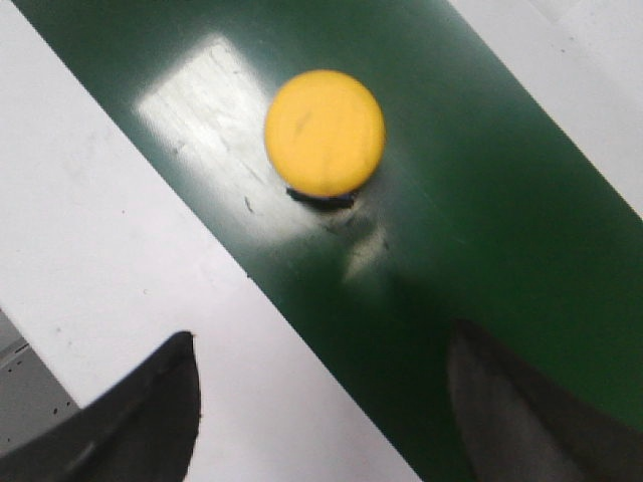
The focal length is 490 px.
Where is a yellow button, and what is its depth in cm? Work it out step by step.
Position in the image: (325, 121)
Endpoints: (325, 70), (325, 196)
Size in pixels = 196 - 70 = 126 px
Real size ≈ 4.1 cm
Depth = focal length * real size / size in pixels = 490 * 4.1 / 126 = 15.9 cm
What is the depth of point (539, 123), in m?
0.218
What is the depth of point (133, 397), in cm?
8.5
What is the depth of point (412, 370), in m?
0.221
